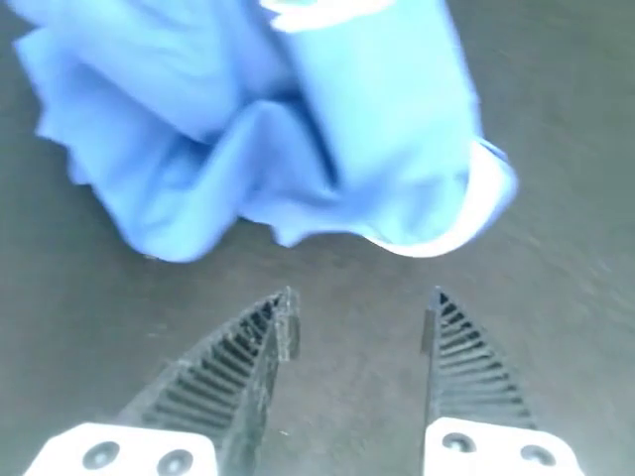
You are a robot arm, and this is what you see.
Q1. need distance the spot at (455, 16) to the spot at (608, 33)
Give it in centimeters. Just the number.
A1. 7.5

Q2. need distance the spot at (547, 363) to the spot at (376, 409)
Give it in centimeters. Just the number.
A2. 8.2

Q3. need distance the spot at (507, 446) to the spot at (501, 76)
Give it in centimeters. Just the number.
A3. 17.8

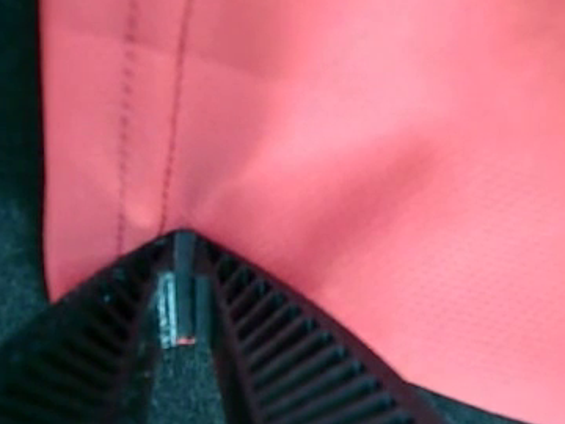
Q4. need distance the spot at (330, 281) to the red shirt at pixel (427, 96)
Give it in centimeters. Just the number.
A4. 4.0

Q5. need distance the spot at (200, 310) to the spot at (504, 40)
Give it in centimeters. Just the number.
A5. 7.3

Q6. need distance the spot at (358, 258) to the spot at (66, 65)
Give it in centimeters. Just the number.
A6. 6.5

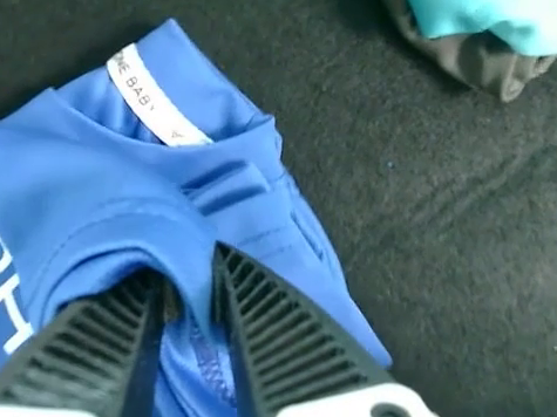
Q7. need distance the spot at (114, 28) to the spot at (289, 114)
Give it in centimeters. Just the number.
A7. 8.3

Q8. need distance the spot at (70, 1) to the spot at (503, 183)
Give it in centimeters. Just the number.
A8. 18.8

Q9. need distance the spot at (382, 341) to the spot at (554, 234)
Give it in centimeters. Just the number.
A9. 7.1

